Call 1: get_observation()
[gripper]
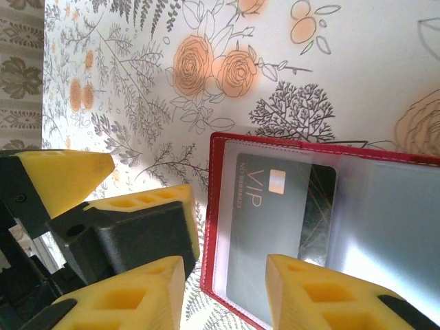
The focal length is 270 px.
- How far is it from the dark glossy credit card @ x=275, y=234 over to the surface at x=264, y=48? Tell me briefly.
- ~0.095 meters
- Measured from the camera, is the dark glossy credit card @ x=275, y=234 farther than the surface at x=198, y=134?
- Nope
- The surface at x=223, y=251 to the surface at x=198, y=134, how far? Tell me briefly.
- Roughly 0.075 meters in a straight line.
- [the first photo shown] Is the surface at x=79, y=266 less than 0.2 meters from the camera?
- Yep
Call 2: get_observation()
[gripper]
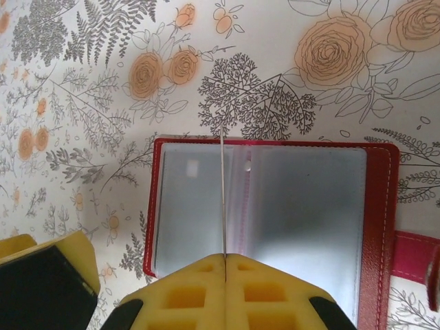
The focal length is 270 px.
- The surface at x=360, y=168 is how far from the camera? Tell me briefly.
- Estimated at 0.136 meters.
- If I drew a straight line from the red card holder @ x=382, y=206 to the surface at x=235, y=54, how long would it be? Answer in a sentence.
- It's about 0.126 meters.
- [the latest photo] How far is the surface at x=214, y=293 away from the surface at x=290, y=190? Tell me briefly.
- About 0.100 meters, straight-line.
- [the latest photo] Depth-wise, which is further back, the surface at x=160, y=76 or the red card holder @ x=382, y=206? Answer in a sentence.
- The surface at x=160, y=76 is the farther one.
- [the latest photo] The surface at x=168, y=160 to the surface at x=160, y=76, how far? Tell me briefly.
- Roughly 0.070 meters in a straight line.
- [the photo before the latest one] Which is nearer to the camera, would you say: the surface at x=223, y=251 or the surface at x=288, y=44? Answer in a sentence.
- That would be the surface at x=288, y=44.
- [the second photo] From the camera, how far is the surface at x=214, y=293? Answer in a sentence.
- It's roughly 0.065 meters from the lens.
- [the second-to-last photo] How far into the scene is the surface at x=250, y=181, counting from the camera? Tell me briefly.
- 0.143 meters or so.
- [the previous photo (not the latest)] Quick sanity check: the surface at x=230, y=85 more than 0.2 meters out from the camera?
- Nope
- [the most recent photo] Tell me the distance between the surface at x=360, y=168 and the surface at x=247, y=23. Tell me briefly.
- About 0.115 meters, straight-line.
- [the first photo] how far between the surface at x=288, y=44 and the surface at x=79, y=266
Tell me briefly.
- Somewhere around 0.130 meters.
